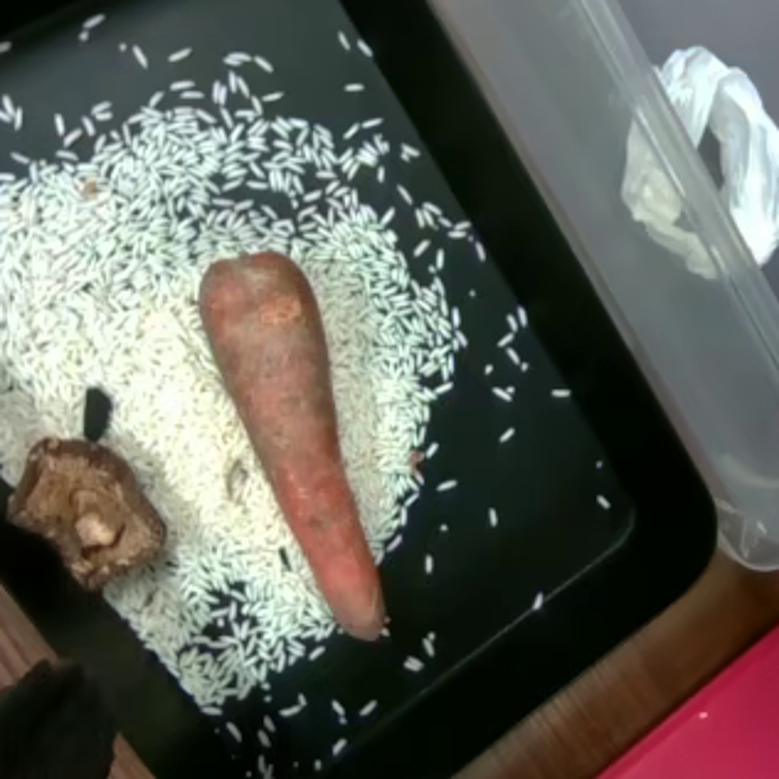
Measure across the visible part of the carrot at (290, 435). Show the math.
True size ≈ 11.5 cm
Opposite edges: (246, 257), (336, 618)
Size in the image = √((336 − 246)² + (618 − 257)²) = 372 px
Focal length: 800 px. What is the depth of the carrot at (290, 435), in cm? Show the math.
Distance from the camera = focal length × true size / size in the image = 800 × 11.5 / 372 = 24.7 cm
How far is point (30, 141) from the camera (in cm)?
23.8
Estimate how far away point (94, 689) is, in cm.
9.5
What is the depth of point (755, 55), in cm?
30.6
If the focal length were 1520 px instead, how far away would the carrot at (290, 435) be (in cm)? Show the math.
Distance from the camera = focal length × true size / size in the image = 1520 × 11.5 / 372 = 47.0 cm
